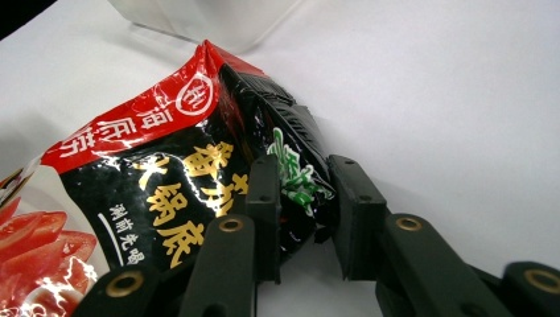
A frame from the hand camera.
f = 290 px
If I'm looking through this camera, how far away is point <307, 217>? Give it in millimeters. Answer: 86 millimeters
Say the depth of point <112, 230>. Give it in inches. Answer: 3.9 inches
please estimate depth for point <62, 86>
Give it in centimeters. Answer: 29.4 centimeters
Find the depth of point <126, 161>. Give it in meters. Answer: 0.135 meters
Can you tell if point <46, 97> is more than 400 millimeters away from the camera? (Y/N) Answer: N
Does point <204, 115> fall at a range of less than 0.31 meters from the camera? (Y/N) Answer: Y
